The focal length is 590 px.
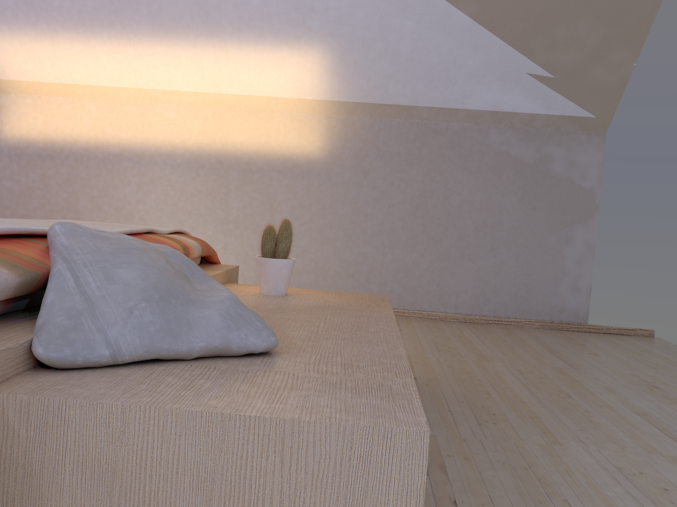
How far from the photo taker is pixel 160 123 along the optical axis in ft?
12.2

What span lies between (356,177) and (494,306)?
1.18 meters

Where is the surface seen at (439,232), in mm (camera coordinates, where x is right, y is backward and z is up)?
(631, -3667, 130)

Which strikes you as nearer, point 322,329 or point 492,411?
point 322,329

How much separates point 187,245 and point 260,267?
29cm

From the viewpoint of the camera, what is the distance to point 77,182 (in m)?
3.76

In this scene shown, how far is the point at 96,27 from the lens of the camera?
11.0 feet

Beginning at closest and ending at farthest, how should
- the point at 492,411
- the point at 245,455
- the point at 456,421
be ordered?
the point at 245,455
the point at 456,421
the point at 492,411

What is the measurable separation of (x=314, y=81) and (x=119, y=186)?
1410 mm

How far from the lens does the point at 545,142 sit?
3.61 m

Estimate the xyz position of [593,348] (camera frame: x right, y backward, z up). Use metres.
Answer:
(1.36, -3.12, -0.51)

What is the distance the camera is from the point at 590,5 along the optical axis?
3.05m

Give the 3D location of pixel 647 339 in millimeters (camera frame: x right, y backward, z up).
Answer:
(1860, -3529, -519)

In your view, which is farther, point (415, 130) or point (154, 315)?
point (415, 130)

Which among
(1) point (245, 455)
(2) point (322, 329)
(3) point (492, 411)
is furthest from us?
(3) point (492, 411)

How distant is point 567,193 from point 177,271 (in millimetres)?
2960

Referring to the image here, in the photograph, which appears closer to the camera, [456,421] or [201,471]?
[201,471]

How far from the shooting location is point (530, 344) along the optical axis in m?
3.10

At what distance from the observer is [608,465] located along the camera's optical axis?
153 centimetres

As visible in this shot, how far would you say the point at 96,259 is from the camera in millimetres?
1165

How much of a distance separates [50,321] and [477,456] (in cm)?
108

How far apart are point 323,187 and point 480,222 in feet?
3.29

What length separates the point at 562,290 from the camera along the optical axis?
3.65 meters
